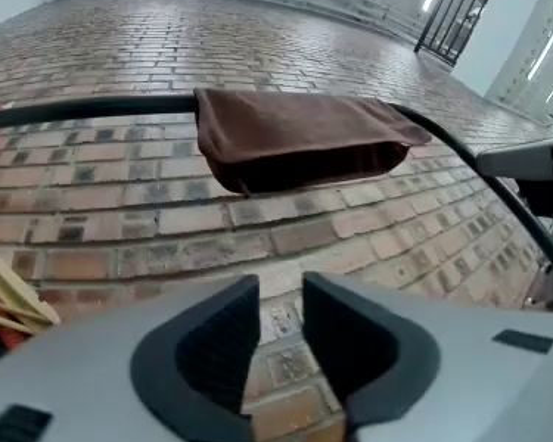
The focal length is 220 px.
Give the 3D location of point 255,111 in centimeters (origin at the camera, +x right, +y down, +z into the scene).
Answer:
(-2.2, -11.4, 21.1)

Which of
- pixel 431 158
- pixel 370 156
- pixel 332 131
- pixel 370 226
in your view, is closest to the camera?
pixel 332 131

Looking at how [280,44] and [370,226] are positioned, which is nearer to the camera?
[370,226]

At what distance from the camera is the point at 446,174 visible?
621mm

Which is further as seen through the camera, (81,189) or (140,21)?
(140,21)

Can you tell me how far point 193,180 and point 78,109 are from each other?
23.8 cm

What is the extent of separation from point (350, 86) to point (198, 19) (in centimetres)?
115.6

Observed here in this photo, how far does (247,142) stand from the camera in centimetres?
19.4

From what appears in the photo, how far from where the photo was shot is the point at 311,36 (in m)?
1.326

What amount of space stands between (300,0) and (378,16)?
6.625 ft

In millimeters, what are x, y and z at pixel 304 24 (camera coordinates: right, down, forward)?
(281, -1920, 1624)

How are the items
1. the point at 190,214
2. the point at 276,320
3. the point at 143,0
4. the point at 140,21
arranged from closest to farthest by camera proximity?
the point at 276,320 < the point at 190,214 < the point at 140,21 < the point at 143,0

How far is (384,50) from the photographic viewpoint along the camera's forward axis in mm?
1735

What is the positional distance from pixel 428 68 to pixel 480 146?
1.869 meters

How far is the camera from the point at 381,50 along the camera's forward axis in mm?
1695

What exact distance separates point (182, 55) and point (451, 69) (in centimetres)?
366.8

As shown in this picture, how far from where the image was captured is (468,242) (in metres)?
0.478

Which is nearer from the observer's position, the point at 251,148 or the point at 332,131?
the point at 251,148

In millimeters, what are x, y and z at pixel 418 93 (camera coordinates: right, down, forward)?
(899, -749, 1080)

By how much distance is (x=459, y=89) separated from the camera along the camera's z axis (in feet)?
5.618

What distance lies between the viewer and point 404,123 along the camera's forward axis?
266 millimetres

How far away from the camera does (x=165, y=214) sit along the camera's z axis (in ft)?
1.169

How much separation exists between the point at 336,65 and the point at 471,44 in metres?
2.821
